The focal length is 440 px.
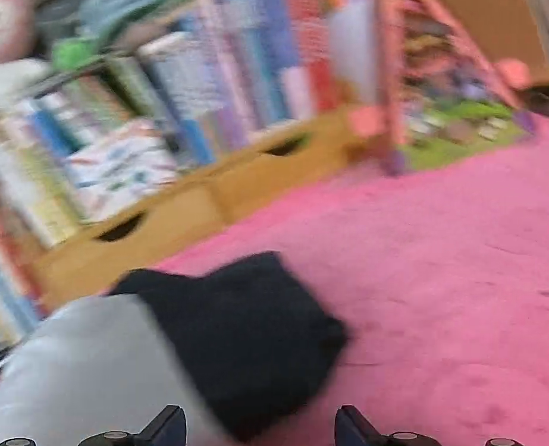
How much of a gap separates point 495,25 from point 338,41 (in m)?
0.214

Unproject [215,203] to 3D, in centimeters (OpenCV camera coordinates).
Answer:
(-7.3, -2.5, 55.9)

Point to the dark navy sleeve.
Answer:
(245,341)

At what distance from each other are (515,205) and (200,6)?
46.9cm

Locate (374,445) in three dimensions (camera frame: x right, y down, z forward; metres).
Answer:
(0.022, 0.047, 0.086)

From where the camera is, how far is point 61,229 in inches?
22.37

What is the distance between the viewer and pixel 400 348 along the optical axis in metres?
0.220

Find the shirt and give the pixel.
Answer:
(85, 370)

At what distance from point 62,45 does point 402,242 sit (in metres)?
0.571

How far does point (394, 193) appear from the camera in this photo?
0.440 m

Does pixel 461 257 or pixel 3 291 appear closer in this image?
pixel 461 257

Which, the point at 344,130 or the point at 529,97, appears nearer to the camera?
the point at 529,97

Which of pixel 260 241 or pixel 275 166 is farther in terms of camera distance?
pixel 275 166

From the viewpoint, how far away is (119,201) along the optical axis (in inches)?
20.98

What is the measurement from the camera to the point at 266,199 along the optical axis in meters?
0.573

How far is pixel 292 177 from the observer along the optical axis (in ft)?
1.903

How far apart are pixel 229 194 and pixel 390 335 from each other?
0.363 m

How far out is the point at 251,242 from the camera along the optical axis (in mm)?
479

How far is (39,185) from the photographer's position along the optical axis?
0.552 meters
